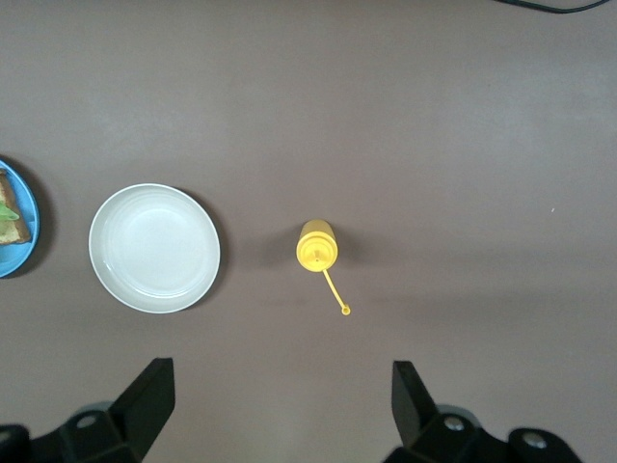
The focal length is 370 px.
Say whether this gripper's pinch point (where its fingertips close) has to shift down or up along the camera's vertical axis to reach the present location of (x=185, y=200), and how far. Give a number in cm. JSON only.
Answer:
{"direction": "up", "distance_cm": 10.8}

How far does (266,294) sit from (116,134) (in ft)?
1.084

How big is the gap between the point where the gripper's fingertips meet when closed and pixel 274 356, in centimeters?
46.3

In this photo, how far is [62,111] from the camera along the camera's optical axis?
0.549 meters

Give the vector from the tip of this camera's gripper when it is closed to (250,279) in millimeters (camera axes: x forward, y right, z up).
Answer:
(419, -84, -12)

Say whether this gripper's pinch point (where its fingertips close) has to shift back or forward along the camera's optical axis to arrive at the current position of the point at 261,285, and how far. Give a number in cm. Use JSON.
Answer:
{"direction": "forward", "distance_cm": 42.0}

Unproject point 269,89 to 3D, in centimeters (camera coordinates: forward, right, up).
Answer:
(53.5, -6.0, 20.7)

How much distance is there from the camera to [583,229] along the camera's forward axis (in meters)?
0.556

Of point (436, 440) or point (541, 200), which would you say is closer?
point (436, 440)

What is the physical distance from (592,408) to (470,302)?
27.5 centimetres

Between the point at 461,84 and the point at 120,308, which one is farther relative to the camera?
the point at 120,308

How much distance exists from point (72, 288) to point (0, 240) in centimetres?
12.4

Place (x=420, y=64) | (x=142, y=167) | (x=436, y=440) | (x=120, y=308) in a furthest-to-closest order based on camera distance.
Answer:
1. (x=120, y=308)
2. (x=142, y=167)
3. (x=420, y=64)
4. (x=436, y=440)

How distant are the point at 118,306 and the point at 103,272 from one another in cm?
6.5

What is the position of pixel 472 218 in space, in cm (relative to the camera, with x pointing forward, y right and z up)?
(55.8, 24.3, 2.2)

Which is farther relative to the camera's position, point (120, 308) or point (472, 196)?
point (120, 308)

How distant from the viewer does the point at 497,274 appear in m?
0.571

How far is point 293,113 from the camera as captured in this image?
54.0 centimetres

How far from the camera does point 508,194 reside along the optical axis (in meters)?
0.551

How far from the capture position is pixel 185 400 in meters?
0.621

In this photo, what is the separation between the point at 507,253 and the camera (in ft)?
1.854

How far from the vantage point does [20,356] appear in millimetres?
615

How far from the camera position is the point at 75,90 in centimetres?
54.3

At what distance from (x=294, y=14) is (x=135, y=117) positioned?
10.75 inches

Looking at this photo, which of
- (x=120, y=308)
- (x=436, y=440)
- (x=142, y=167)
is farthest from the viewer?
(x=120, y=308)

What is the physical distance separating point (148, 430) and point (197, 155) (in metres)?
0.478

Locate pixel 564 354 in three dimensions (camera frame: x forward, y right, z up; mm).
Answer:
(589, 404, -194)
